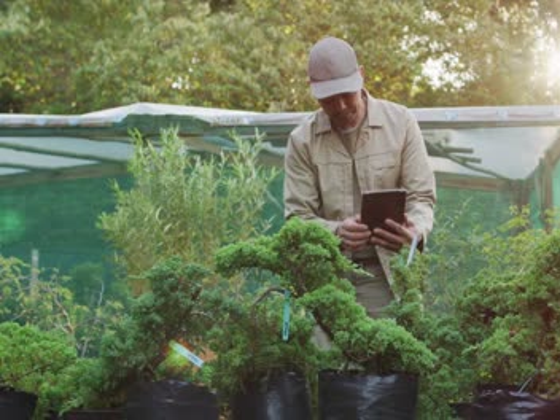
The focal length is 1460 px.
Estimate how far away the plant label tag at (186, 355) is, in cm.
402.5
